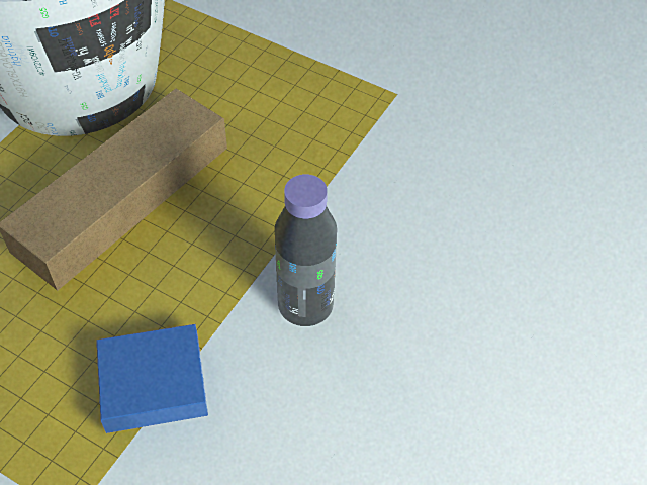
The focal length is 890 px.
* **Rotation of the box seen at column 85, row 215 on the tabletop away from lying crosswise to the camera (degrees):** 51
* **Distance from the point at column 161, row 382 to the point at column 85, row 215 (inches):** 6.5
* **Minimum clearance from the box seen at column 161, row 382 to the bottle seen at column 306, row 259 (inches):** 2.8
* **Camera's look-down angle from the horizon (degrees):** 54
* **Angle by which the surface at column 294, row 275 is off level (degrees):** 90
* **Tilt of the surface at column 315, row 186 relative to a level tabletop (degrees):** 0
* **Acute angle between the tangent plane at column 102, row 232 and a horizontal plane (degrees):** 90
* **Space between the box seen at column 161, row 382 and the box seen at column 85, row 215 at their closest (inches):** 2.9
